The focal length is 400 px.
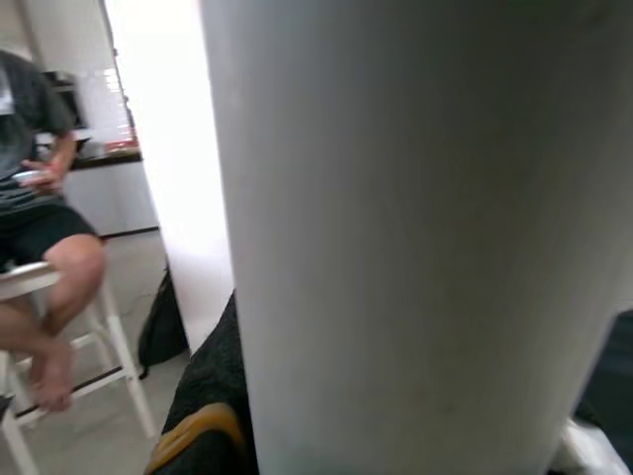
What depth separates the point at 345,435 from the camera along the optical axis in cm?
7.1

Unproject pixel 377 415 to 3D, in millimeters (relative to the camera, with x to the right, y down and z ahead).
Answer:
(10, 31, 69)

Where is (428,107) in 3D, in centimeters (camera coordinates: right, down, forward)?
(1.5, -1.7, 5.4)

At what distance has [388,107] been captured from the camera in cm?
5.5

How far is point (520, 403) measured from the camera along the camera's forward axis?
68mm

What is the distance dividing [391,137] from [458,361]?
0.037 m

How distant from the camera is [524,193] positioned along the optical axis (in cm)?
5.5

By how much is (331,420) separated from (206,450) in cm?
2.2

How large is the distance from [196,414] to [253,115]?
0.170 feet

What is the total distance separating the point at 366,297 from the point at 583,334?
3.5 centimetres

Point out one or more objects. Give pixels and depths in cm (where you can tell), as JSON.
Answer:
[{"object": "person", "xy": [41, 228]}, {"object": "leg", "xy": [415, 228], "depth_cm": 5.7}]

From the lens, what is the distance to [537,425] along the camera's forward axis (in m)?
0.071

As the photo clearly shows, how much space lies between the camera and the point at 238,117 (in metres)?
0.063

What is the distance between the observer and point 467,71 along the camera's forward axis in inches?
2.09

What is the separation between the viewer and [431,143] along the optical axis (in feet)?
0.179
